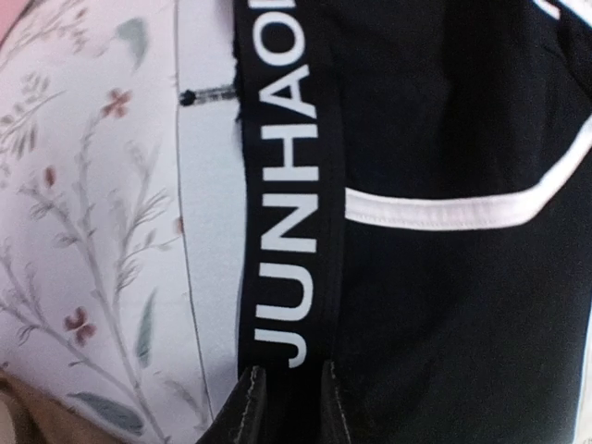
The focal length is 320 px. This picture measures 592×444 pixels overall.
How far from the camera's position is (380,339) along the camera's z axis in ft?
0.318

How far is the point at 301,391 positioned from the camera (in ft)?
0.302

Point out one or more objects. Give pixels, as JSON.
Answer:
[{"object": "band", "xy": [277, 185]}]

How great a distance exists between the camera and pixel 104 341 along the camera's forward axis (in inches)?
3.70

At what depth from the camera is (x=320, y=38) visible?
0.096 m

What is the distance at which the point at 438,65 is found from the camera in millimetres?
100

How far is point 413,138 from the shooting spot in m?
0.099

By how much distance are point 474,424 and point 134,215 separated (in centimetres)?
15.2

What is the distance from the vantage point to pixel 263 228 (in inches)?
3.76

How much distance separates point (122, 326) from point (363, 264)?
0.085m

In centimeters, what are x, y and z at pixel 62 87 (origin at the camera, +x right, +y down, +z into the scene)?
(-9.3, -5.3, 9.6)

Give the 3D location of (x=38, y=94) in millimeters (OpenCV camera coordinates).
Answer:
(-107, -52, 96)

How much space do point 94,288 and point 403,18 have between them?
151 mm

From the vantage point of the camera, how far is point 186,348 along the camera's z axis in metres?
0.095

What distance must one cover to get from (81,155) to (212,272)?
0.214 feet
